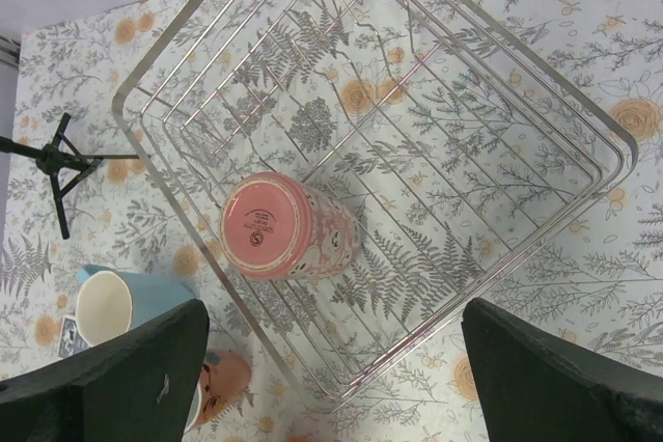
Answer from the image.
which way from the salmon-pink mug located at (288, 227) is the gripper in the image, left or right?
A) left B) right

B

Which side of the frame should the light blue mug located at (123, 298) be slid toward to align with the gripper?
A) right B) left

A

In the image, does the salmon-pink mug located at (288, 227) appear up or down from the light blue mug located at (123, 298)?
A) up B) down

A

